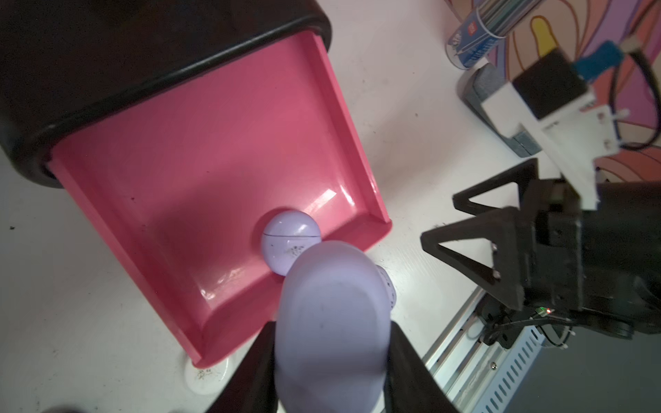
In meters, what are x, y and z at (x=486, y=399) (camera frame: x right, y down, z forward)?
(0.214, 0.248, 0.321)

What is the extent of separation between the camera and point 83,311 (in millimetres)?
237

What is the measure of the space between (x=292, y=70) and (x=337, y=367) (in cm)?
19.3

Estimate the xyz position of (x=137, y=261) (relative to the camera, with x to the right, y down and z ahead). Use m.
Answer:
(-0.118, 0.031, 0.142)

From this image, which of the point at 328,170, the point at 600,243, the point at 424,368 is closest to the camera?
the point at 424,368

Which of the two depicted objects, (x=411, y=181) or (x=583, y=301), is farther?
(x=411, y=181)

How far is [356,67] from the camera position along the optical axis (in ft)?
1.181

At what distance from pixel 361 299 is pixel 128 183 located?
17.0 centimetres

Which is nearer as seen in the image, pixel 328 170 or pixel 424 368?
pixel 424 368

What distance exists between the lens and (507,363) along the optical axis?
1.104 feet

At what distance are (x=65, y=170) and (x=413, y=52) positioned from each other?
0.451 metres

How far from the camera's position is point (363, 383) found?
74 mm

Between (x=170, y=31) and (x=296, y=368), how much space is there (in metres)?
0.162

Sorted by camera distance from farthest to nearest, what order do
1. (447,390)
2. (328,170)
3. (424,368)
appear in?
(447,390), (328,170), (424,368)

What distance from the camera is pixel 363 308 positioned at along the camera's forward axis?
0.077 meters

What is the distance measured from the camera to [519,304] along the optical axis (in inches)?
6.45

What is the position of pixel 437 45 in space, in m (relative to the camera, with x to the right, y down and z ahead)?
(0.190, -0.268, 0.408)

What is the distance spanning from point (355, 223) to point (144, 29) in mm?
186

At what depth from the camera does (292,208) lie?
7.86 inches

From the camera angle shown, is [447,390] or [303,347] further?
[447,390]

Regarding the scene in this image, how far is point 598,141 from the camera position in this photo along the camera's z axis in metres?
0.136

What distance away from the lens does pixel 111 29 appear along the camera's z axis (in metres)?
0.116

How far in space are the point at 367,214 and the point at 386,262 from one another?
129 mm
